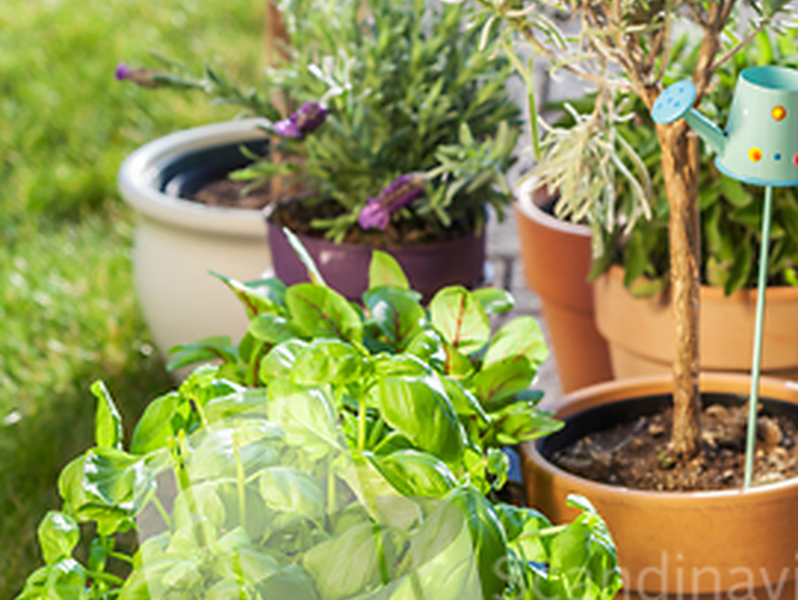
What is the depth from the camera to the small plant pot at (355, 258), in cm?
208.2
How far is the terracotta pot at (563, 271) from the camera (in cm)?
217.8
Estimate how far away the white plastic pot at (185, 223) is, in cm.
227.1
